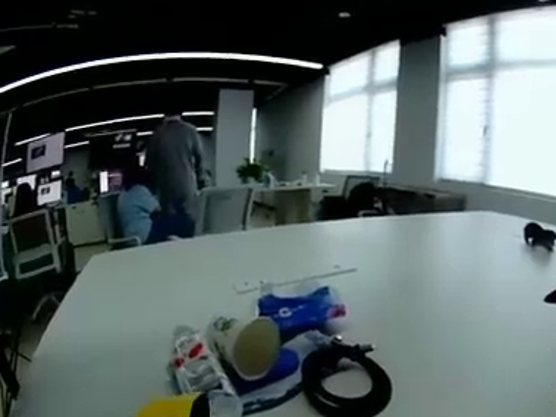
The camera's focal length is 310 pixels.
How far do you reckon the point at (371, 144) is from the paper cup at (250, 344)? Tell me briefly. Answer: My estimate is 12.7 feet.
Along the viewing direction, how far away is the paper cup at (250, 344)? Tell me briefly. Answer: Roughly 1.1 feet from the viewpoint.
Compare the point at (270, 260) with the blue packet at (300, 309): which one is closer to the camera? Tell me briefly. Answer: The blue packet at (300, 309), I think.
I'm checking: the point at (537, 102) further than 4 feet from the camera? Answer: yep
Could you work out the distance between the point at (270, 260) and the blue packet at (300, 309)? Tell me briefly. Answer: 1.2 feet or so.
